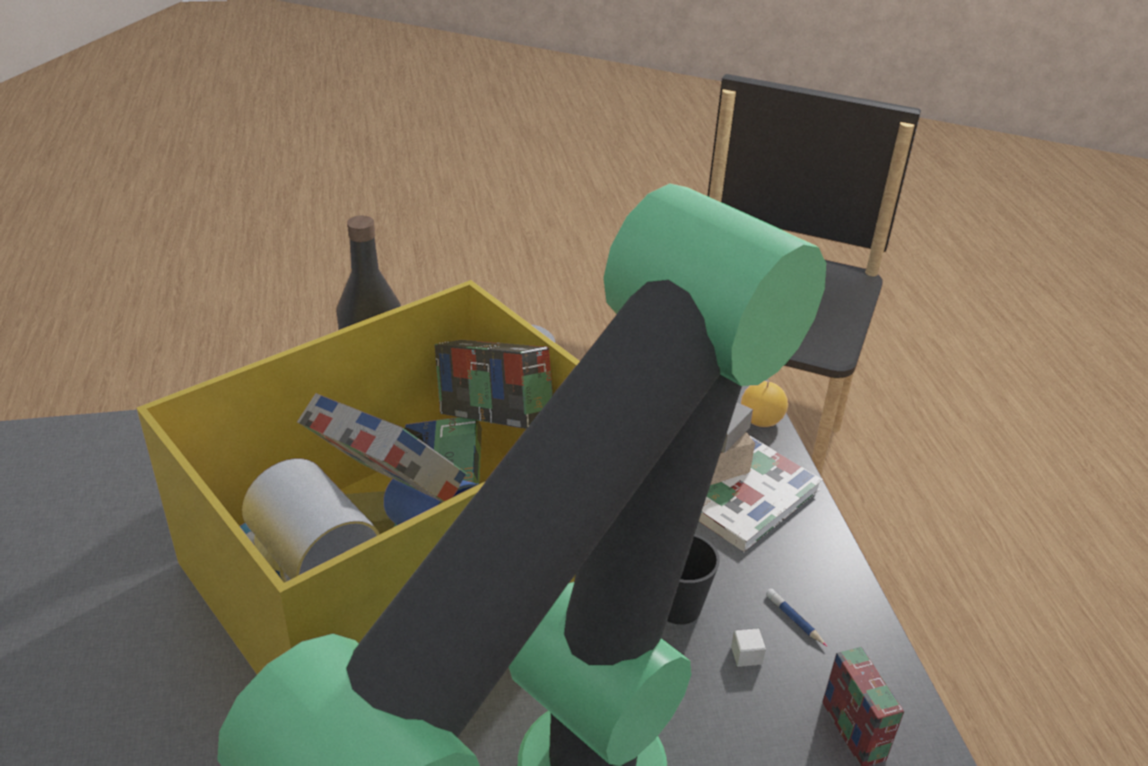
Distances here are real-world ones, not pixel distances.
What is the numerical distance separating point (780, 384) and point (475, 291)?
1743mm

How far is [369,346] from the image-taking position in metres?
1.206

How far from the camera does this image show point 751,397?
4.562 feet

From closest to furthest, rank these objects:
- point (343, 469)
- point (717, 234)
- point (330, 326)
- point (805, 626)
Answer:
point (717, 234) → point (805, 626) → point (343, 469) → point (330, 326)

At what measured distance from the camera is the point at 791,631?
1.146m

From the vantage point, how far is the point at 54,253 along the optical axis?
3.249 metres

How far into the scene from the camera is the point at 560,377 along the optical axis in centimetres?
117.5

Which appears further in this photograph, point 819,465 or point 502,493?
point 819,465

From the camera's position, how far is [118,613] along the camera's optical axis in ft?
3.719

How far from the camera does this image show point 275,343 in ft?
9.589

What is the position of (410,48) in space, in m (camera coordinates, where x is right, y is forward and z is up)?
(-0.712, 4.687, 1.453)

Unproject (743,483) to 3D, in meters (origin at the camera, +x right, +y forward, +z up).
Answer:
(0.205, 1.304, -0.121)

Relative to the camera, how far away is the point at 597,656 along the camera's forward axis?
0.844 meters

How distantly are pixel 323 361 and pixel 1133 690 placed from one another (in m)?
1.774

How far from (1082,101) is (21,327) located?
369.8cm

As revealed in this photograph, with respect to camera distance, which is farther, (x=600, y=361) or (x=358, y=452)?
(x=358, y=452)

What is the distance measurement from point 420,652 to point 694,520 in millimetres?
267
